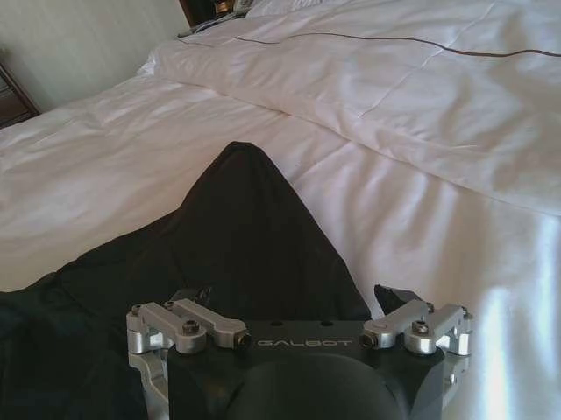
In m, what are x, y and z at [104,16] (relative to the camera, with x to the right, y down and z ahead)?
(-1.515, -1.731, 2.992)

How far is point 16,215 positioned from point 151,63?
114.2 cm

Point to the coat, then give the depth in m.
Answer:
(237, 237), 0.330 m

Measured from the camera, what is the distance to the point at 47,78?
2.920 m

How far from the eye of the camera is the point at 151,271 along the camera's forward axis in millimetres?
325

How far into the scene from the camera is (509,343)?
0.215 meters

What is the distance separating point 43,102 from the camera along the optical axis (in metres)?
2.963

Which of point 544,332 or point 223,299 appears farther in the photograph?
point 223,299

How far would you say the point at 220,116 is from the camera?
2.269 feet

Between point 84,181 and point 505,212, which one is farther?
point 84,181

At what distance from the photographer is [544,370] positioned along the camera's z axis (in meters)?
0.201

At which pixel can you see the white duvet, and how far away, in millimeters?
(421, 105), 420 millimeters

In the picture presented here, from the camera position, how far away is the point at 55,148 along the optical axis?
917 mm

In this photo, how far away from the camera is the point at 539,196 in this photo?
27.7 cm

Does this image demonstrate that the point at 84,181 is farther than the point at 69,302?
Yes

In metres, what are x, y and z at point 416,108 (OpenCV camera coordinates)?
(0.172, -0.129, 0.421)

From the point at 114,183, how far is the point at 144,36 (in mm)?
3225

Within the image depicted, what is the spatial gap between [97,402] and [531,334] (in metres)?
0.290

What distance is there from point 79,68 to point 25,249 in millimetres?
3143
